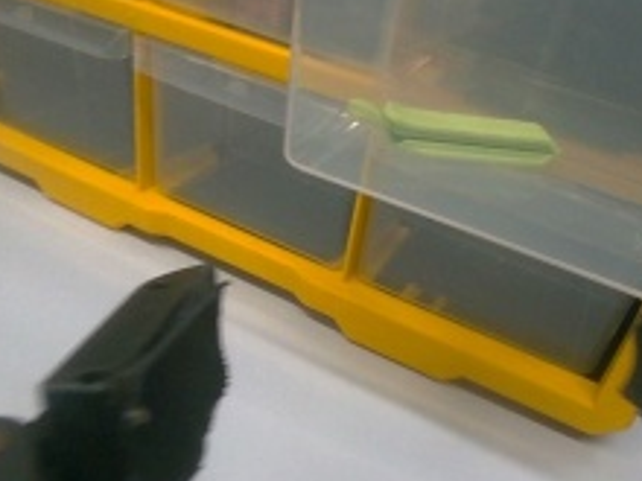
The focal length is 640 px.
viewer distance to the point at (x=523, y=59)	14 cm.
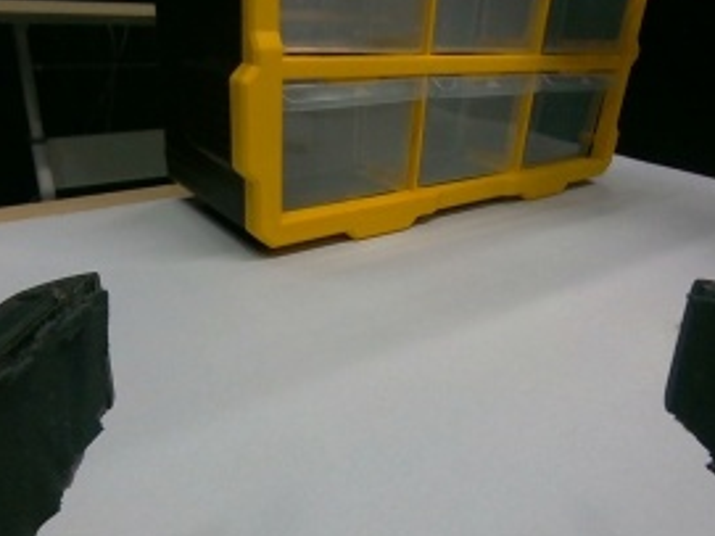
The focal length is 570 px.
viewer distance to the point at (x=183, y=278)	33 cm.
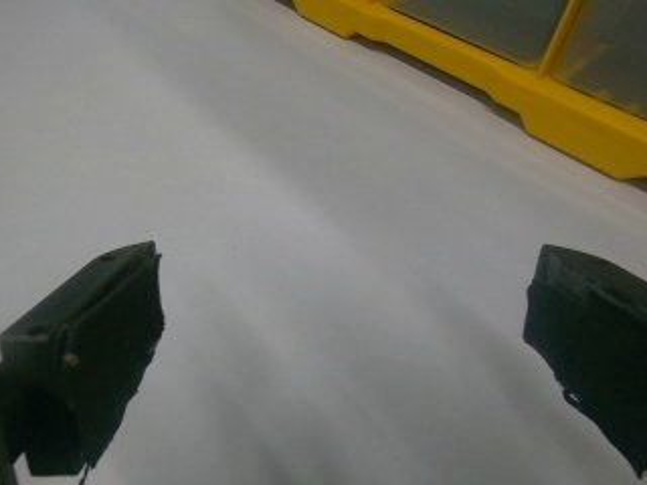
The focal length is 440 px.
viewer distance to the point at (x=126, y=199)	20 cm.
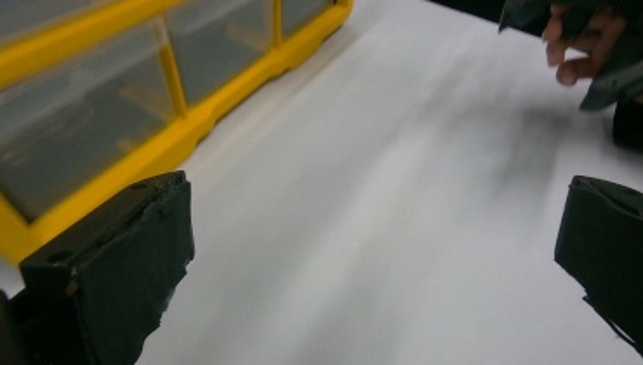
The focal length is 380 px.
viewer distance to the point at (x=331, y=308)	23 cm.
